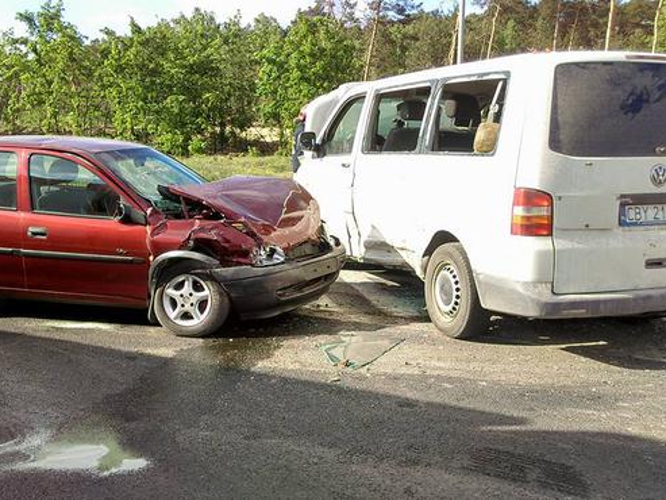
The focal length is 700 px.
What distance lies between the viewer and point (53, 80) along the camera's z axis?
36.3 metres

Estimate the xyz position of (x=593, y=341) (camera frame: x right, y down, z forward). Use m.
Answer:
(2.03, 0.71, 5.54)

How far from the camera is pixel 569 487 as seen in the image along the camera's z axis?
129 inches

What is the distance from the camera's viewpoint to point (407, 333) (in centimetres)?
579

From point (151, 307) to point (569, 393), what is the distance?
3201mm

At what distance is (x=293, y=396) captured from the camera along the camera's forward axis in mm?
4413

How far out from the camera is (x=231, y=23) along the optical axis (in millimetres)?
46766

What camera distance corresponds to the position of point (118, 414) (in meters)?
4.13

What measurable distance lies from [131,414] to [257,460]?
995 millimetres

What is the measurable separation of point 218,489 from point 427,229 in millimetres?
3080

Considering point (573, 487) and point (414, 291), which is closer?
point (573, 487)

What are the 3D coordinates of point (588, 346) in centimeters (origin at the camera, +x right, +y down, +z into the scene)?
(194, 74, 542)

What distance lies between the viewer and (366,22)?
45.8 metres

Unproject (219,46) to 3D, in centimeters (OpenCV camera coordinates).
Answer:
(-652, -1168, 4027)

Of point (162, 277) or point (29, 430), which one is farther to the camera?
point (162, 277)

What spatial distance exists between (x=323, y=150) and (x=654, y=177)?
3.70 m

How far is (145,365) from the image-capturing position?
497 cm

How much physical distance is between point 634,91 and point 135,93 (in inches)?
1349

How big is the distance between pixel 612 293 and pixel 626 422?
1.04m

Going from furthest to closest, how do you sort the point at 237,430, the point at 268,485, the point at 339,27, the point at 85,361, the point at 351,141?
the point at 339,27 → the point at 351,141 → the point at 85,361 → the point at 237,430 → the point at 268,485

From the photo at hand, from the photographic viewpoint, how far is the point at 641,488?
3.27 metres

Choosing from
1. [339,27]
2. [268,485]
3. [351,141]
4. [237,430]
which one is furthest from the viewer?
[339,27]

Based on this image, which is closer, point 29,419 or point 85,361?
point 29,419
